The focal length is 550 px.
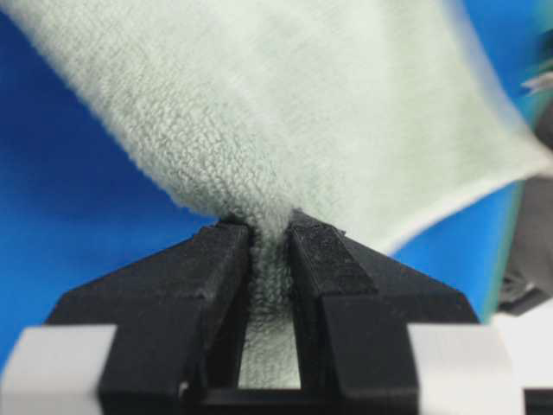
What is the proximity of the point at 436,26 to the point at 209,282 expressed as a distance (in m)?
0.222

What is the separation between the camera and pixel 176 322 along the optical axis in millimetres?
83

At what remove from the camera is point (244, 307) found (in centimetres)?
13.8

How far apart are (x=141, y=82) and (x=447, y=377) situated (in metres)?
0.105

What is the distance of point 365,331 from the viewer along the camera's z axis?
8.4 centimetres

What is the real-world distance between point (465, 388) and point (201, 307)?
4.0 cm

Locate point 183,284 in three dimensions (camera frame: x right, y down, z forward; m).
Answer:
(-0.015, 0.014, 0.097)

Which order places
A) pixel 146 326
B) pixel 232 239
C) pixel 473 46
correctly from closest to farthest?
pixel 146 326 → pixel 232 239 → pixel 473 46

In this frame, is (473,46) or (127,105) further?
(473,46)

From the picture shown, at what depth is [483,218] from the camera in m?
0.317

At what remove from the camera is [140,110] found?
140 mm

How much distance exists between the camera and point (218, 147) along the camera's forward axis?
14.1 cm

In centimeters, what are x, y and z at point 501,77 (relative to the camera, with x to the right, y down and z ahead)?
(13.3, -7.1, 30.9)

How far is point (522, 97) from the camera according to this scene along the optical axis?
1.030 feet

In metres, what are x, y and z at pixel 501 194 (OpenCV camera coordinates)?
(0.135, -0.005, 0.316)

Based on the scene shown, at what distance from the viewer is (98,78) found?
0.141m

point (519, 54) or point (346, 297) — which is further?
point (519, 54)

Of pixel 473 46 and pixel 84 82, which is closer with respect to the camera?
pixel 84 82

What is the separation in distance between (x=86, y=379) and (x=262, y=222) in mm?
74

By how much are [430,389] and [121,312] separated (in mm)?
47

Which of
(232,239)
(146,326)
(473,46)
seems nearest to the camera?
(146,326)

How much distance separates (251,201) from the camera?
14.0cm
